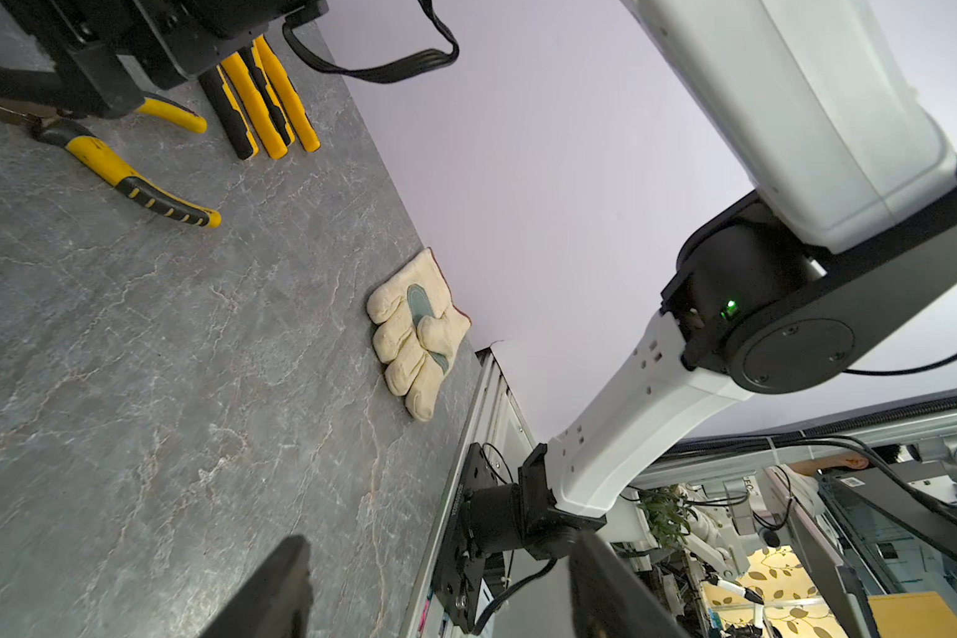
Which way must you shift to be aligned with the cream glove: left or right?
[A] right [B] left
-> [B]
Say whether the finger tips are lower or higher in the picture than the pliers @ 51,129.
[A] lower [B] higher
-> [A]
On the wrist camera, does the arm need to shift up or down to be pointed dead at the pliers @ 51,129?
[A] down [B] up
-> [B]
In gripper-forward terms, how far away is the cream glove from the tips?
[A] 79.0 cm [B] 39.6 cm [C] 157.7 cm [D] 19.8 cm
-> [B]
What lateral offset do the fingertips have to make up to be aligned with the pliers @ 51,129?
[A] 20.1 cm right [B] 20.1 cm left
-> [B]
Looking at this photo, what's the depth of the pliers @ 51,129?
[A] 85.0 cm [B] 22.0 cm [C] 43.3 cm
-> [B]
